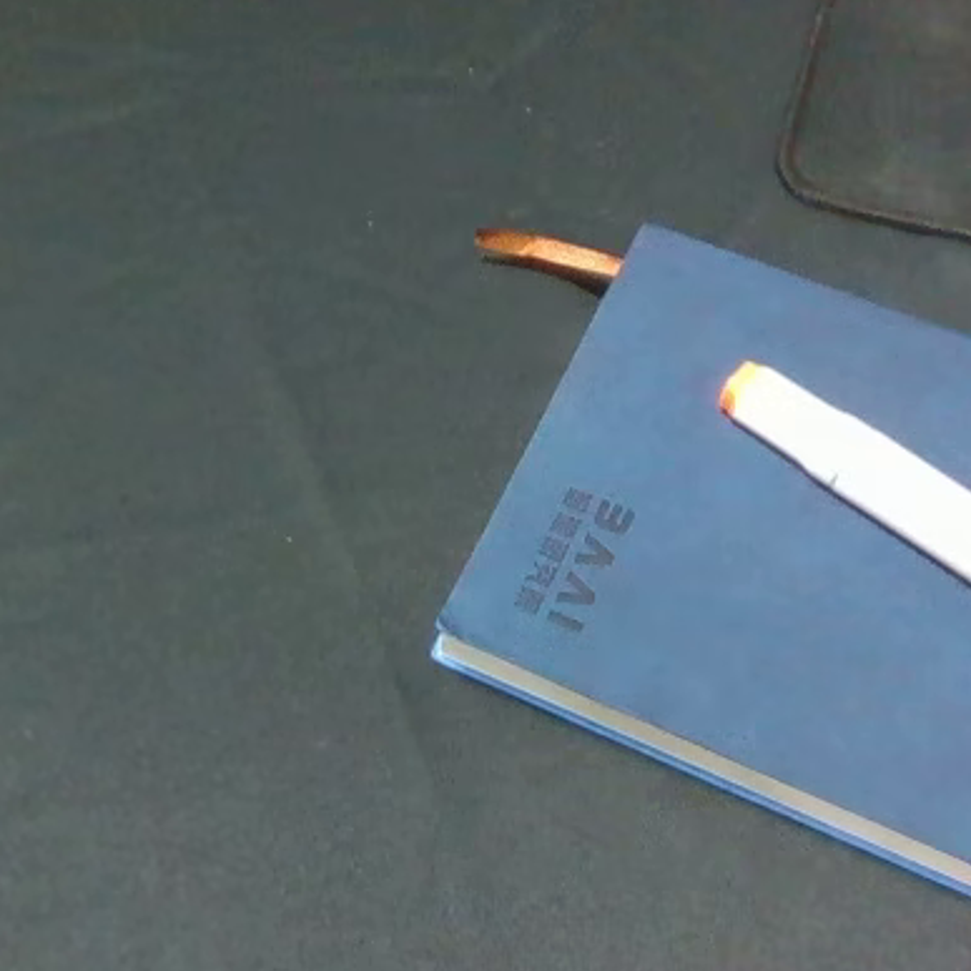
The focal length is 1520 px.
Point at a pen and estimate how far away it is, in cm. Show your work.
Location: (851, 455)
Edge pixels: (890, 531), (934, 466)
Size in the image = sqrt((934 - 890)^2 + (531 - 466)^2) = 78 px
Actual size ≈ 1.9 cm
Distance from the camera = focal length * actual size / size in the image = 1520 * 1.9 / 78 = 37.0 cm
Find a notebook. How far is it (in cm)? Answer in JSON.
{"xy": [666, 590], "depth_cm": 38.2}
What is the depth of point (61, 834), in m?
0.367
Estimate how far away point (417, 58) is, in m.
0.508
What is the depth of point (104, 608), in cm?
39.9
